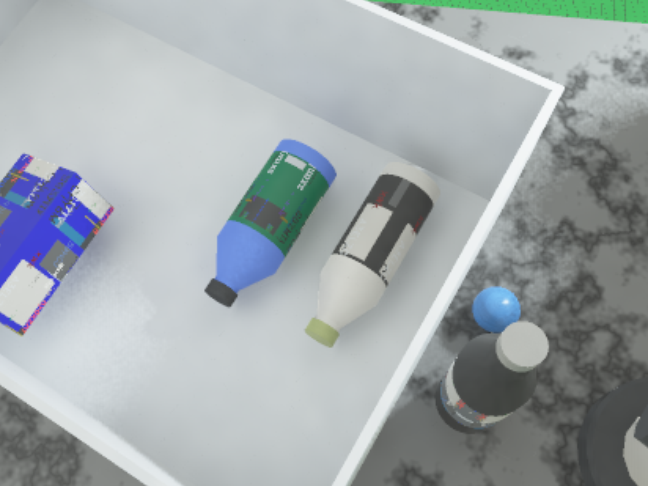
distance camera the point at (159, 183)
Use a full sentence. As far as I can tell, the point at (159, 183) is 808 millimetres from the camera.
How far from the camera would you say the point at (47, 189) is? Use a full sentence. Measured from the camera, the point at (47, 189) is 708 millimetres away.
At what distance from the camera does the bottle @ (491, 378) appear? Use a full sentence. The z-distance from the camera to the bottle @ (491, 378) is 561 millimetres.
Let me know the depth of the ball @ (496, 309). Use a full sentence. Along the camera's viewing axis, the ball @ (496, 309) is 716 millimetres out.
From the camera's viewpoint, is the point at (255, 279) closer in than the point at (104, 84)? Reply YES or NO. YES
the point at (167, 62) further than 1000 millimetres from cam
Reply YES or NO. NO
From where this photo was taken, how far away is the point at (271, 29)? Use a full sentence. Seen from the camera, the point at (271, 29) lies at a depth of 723 millimetres.
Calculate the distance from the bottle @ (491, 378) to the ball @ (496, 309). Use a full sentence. The actual distance between the bottle @ (491, 378) and the ball @ (496, 309) is close to 163 millimetres.
